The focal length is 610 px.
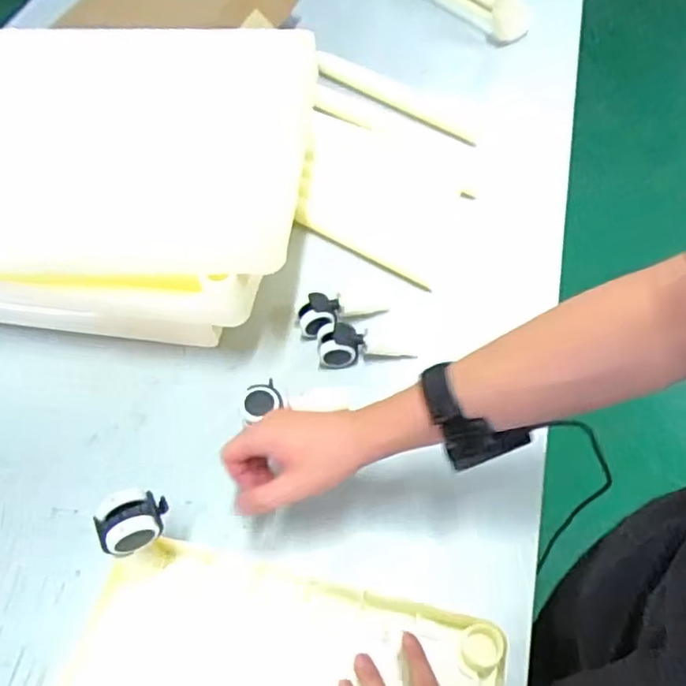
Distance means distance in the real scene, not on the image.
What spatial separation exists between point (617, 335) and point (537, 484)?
0.840 feet

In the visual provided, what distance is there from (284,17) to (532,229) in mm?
591

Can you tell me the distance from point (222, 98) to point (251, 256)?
27.3cm

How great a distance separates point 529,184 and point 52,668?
103.1cm

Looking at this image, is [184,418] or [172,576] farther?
[184,418]

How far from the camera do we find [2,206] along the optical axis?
82.5 cm

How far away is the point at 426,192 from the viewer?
1054 millimetres

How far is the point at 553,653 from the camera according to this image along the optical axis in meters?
0.479

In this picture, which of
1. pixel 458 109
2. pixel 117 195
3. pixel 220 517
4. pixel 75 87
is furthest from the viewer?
pixel 458 109

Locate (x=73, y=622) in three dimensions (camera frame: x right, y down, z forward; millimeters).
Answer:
(-237, 246, 538)

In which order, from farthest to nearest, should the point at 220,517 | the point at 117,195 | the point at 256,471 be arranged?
the point at 117,195 > the point at 220,517 > the point at 256,471

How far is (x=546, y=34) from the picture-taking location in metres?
1.026

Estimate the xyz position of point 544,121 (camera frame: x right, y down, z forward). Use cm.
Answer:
(36.2, -39.8, 109.9)

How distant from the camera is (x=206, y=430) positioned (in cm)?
62.0

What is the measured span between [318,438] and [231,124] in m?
0.491

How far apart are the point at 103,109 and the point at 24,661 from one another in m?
0.598

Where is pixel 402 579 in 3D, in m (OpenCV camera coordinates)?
(0.054, 0.216, 0.557)

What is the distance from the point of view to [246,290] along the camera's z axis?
0.581 metres

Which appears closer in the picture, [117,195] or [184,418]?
[184,418]

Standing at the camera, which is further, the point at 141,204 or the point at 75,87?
the point at 141,204

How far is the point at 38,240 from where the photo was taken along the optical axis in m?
0.854

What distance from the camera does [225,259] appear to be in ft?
3.135

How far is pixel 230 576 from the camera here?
0.543 meters
